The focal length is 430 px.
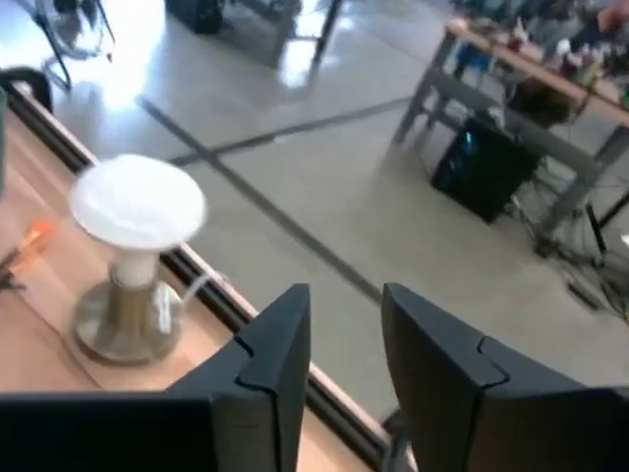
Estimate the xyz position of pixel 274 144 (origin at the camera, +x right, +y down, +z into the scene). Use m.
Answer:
(-0.230, -0.528, 2.468)

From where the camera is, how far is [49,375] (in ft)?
1.18

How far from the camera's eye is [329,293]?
174.1cm

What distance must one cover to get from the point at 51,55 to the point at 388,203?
2.07 m

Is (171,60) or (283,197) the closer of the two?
(283,197)

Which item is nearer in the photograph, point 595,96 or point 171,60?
point 595,96

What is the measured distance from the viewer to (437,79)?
104.50 inches

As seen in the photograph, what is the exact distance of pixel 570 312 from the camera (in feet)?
7.11

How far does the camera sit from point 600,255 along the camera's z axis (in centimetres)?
259.1

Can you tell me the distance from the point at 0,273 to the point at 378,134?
9.227 feet

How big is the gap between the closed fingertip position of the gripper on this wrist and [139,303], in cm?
31.5

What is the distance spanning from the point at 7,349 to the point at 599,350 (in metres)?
2.36

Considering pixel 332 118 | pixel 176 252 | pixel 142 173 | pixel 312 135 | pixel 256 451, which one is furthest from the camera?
pixel 332 118

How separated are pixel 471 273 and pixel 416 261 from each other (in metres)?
0.32

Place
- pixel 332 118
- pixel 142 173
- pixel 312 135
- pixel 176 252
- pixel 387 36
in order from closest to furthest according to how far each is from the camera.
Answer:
pixel 142 173 < pixel 176 252 < pixel 312 135 < pixel 332 118 < pixel 387 36

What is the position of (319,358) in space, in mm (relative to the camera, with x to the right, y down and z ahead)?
(16, 427, 1491)

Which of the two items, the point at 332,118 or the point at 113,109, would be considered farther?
the point at 332,118

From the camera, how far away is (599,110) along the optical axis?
2.22 m

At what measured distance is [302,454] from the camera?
1.247 ft

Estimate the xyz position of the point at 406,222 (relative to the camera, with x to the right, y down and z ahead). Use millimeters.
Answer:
(500, -75, 2307)

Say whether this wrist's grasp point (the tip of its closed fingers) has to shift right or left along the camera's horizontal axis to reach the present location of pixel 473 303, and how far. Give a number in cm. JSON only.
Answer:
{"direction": "right", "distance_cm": 73.2}

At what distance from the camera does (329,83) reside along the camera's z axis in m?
3.43

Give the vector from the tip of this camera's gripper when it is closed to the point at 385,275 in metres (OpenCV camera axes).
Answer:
(0.312, 0.162, 1.819)

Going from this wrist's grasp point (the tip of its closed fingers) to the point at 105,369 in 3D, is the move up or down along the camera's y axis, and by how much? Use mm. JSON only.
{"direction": "down", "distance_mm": 101}

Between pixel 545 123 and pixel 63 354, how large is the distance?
2.89 m

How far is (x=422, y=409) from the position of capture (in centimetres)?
8.0

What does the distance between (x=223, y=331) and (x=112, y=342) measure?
0.359 ft
